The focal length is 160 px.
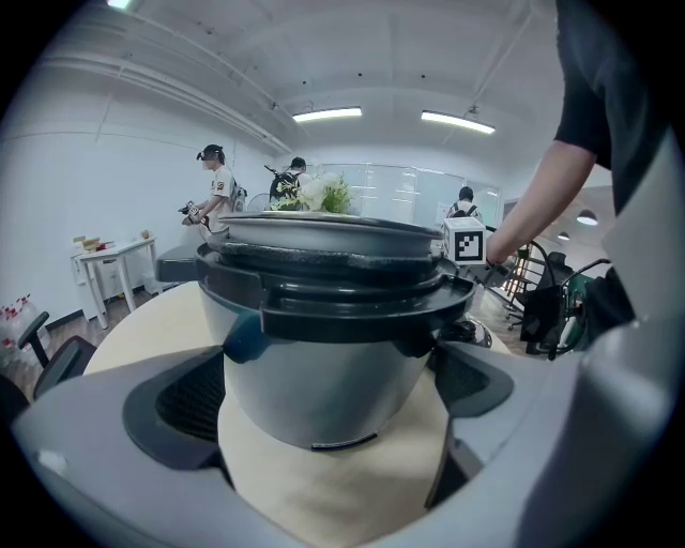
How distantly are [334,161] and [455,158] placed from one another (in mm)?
2847

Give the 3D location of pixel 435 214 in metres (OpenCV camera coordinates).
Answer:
(2.165, -1.313, 3.276)

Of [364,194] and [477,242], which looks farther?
[364,194]

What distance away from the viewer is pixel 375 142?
3123 millimetres

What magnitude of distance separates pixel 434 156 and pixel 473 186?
1.147m

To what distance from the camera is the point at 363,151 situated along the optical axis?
3256 mm

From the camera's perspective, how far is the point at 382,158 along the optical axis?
126.57 inches

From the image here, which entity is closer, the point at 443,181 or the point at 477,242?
the point at 477,242

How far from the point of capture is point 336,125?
123.88 inches

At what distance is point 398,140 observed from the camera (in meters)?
2.974

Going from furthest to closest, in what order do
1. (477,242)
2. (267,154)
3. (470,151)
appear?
(267,154) → (470,151) → (477,242)

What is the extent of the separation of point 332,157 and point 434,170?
2.407 metres

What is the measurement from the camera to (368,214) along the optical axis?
3681mm

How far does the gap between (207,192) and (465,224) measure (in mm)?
3520

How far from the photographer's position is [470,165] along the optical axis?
2.687 metres

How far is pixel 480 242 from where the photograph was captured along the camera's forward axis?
0.723 feet

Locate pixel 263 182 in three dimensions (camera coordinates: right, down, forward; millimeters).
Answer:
(-1911, -2233, 3506)

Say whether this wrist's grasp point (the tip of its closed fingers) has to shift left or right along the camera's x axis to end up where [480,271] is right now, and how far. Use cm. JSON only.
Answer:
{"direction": "right", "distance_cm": 23.7}

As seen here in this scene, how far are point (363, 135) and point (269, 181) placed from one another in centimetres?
260.5

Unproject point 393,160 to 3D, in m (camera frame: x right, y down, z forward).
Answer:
(1.207, -2.563, 3.163)

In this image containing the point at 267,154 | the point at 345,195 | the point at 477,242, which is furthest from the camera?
the point at 267,154

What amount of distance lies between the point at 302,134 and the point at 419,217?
11.934 ft

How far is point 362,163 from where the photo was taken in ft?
10.971

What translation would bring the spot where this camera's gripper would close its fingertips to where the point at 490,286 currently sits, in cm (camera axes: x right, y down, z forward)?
(28.0, -2.5, 13.3)

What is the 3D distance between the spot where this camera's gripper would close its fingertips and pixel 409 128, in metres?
4.554

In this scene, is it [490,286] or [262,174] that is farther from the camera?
[262,174]
